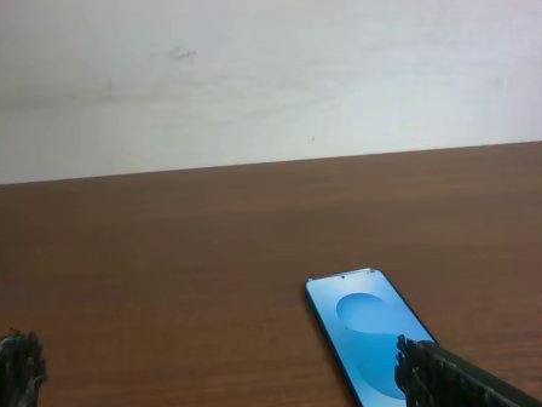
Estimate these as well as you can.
Please say whether the phone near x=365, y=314 lies to the right of the robot's hand.
Yep
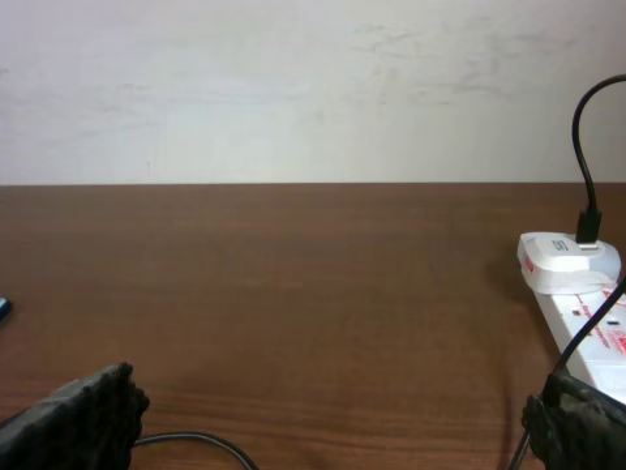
Please say whether the white adapter near x=624, y=363 lies to the right of the robot's hand.
Yep
